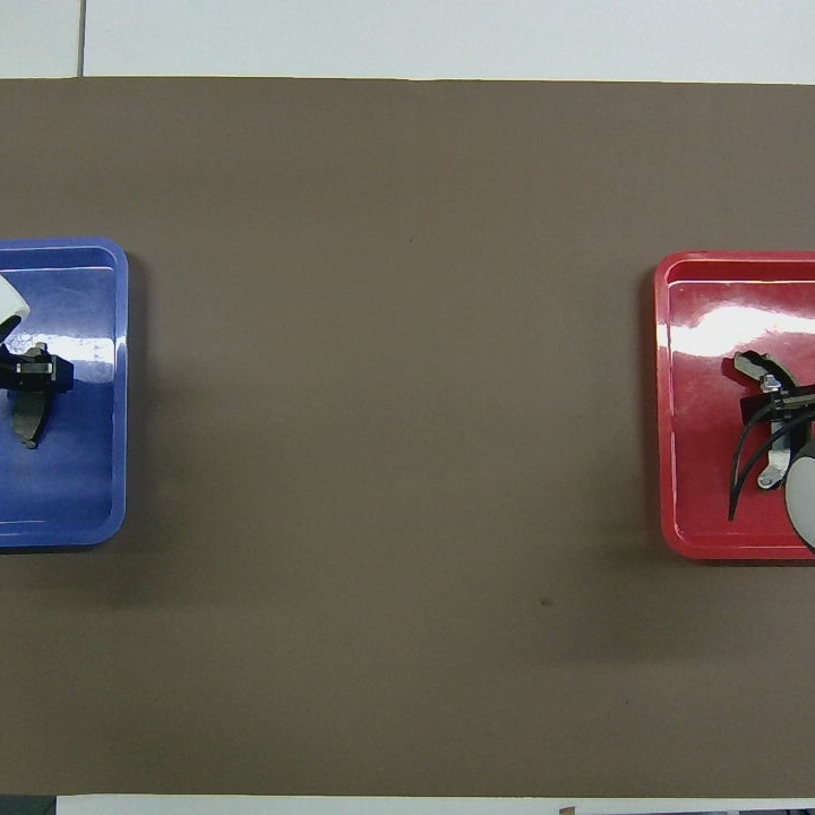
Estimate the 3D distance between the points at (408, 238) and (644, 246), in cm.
26.9
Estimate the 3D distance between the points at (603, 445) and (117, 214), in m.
0.607
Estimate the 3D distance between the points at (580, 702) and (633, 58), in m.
0.731
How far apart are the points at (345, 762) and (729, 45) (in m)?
0.918
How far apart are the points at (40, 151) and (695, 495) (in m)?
0.832
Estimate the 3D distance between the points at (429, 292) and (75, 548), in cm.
47.8
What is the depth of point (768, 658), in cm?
82.8
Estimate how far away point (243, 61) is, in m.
0.909
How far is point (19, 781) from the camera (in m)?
0.808
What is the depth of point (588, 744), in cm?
81.6
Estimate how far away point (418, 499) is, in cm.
84.7
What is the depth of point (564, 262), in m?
0.879
